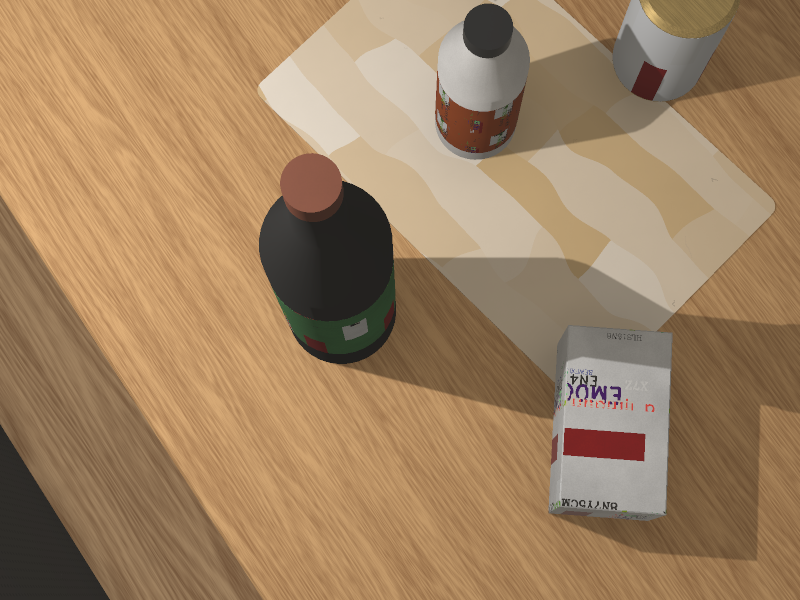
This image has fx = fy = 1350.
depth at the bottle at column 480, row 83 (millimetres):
846
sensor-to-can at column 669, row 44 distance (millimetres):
878
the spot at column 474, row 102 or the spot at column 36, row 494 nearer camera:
spot at column 474, row 102
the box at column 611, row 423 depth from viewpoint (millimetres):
860
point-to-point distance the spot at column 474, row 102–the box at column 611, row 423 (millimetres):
222
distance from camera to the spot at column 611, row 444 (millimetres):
857
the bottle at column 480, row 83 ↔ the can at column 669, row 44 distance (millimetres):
132
